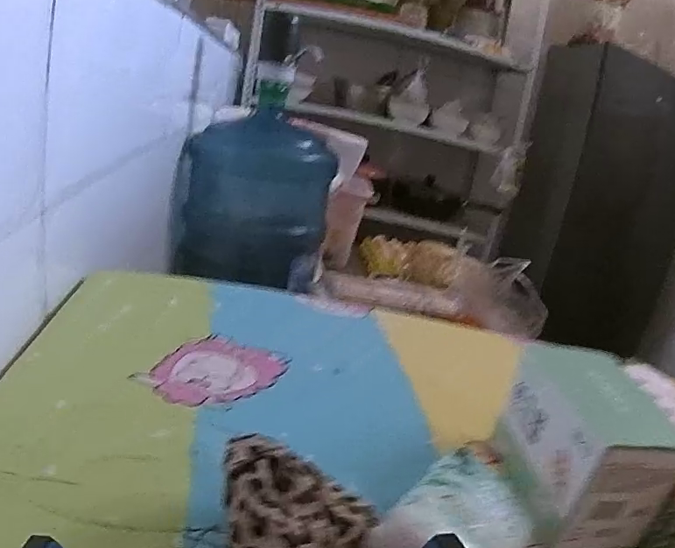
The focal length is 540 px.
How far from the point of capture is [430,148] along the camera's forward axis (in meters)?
2.18

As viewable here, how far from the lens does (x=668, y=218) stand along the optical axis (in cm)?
183.8

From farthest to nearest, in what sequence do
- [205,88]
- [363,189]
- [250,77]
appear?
1. [250,77]
2. [363,189]
3. [205,88]

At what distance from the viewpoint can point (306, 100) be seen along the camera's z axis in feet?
6.33

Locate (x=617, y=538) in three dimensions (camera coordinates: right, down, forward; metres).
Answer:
(0.146, 0.119, 0.218)

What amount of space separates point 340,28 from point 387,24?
0.22 meters

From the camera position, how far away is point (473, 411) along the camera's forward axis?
0.32 metres

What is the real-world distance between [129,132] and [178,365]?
313mm

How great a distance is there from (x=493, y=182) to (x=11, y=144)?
74.20 inches

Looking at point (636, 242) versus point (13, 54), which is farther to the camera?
point (636, 242)

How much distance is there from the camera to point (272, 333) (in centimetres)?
36.1

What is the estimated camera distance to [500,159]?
1926 mm

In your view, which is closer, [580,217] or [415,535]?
[415,535]

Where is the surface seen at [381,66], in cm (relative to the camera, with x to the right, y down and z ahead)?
(20.1, -85.5, 208.6)

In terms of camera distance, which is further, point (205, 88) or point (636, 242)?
point (636, 242)

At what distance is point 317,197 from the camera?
95.1cm

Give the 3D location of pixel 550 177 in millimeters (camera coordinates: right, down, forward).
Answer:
(835, -409, 1983)

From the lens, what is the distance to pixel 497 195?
6.580 feet

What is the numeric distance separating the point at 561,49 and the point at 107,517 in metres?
2.31

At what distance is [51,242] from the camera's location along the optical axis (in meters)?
0.34

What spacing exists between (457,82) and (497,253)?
0.76m

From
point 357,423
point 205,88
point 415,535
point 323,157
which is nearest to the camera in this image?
point 415,535

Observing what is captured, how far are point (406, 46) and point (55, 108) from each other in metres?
1.96
